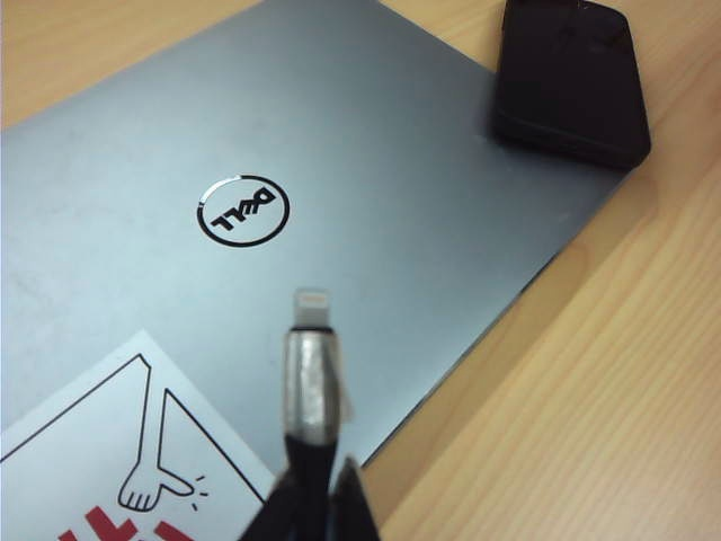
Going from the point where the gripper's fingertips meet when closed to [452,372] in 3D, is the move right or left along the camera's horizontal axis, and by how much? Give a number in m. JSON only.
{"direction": "right", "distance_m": 0.044}

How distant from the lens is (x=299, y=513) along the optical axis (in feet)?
0.269

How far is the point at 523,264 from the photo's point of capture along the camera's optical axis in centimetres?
22.4

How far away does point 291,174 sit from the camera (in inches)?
9.47

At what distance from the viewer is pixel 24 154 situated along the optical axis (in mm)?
235

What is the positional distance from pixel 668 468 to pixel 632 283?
8.4 cm

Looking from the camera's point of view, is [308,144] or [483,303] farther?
[308,144]

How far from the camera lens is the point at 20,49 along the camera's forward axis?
1.004 feet

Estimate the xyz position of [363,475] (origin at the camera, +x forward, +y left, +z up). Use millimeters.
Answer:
(192, 3, -76)

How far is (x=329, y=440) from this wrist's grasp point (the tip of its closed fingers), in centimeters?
1.2

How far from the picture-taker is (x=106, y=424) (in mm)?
177

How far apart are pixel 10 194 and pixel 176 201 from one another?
0.071 meters

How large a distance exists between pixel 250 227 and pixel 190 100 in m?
0.086

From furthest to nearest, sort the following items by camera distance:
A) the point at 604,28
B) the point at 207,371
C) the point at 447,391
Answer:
the point at 604,28 → the point at 447,391 → the point at 207,371

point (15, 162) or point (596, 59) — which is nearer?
point (15, 162)

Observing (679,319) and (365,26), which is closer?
(679,319)

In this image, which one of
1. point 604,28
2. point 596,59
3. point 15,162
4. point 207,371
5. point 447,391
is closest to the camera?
point 207,371

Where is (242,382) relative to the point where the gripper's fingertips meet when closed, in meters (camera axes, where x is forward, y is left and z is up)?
(0.093, 0.037, -0.003)

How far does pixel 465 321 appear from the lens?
20.8 cm

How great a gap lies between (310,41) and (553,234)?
17.3 cm

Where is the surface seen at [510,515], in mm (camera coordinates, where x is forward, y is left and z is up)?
(189, -52, -89)

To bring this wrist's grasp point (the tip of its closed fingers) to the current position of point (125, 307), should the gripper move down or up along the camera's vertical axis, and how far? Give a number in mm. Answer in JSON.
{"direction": "up", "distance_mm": 24}

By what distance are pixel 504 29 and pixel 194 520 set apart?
29.2 centimetres

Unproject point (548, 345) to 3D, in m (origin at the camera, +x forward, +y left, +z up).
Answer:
(0.225, -0.078, -0.032)

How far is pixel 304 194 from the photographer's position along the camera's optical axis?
235mm

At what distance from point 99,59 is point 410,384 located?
0.268 meters

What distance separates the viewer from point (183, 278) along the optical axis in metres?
0.208
